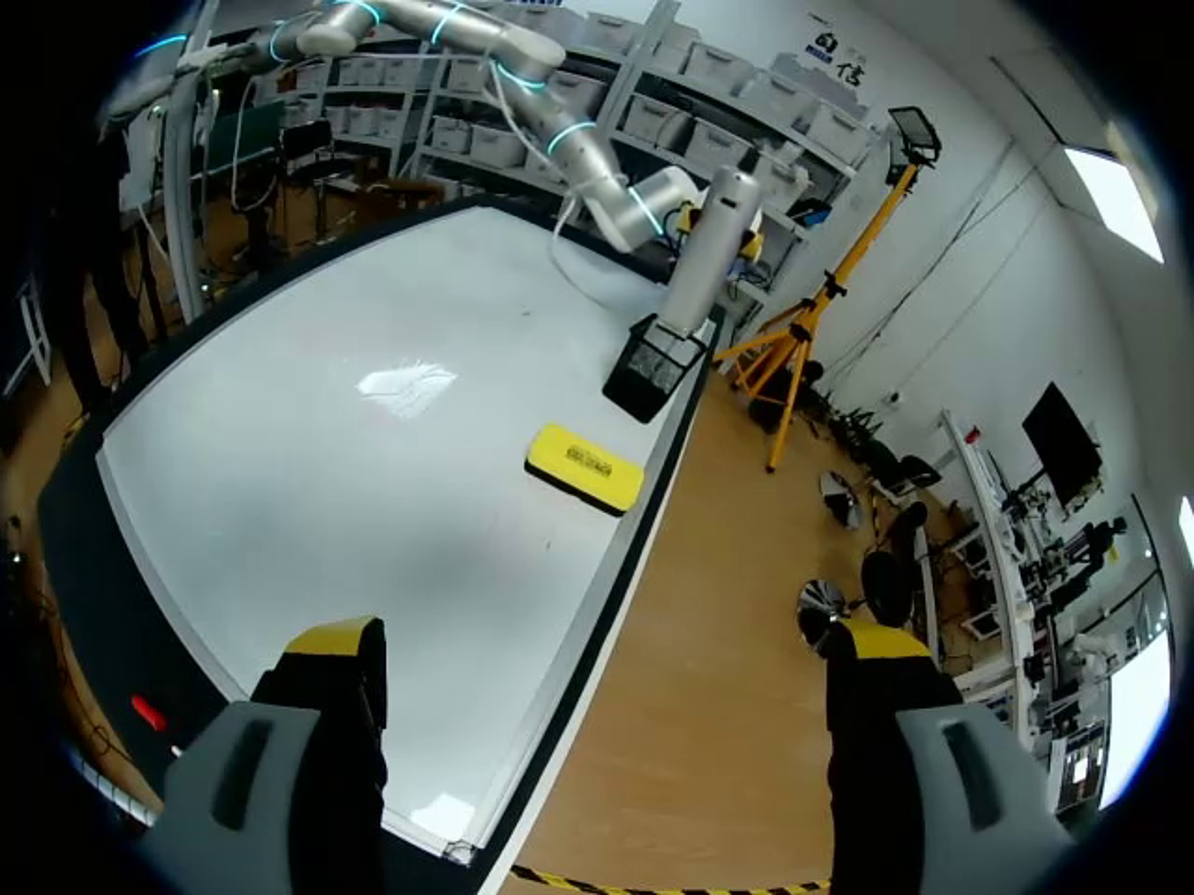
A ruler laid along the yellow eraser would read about 11.1 centimeters.
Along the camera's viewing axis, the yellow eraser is 36.6 centimeters out.
